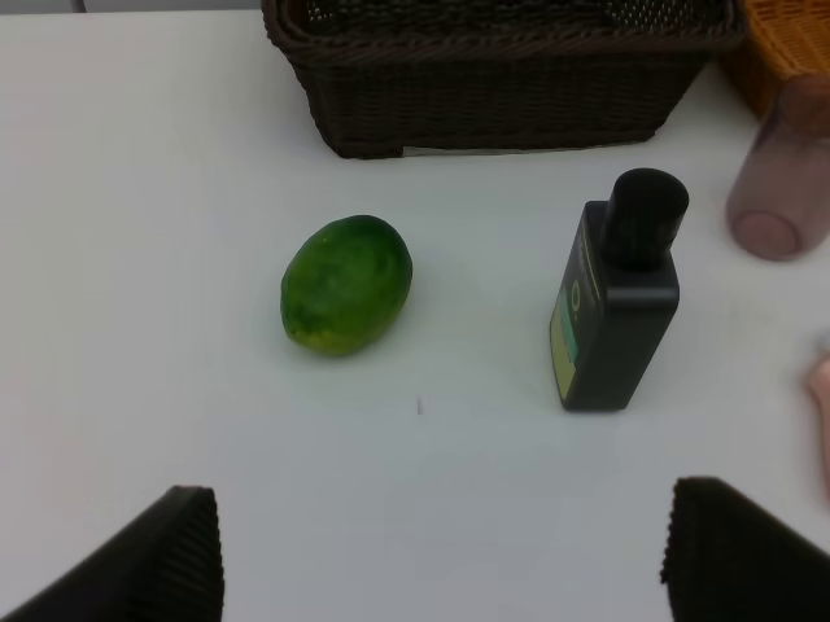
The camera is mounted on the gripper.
**What's the approach distance from the fingertips to the green fruit at pixel [346, 279]? Answer in millimeters. No need to be exact.**
267

**To point directly at the dark brown basket at pixel [438, 74], which way does the arm need to shift in the wrist camera view, upward or downward?**
up

**Still short of the dark brown basket at pixel [438, 74] after the jaws advance 170 mm straight ahead? Reply YES or NO.**
YES

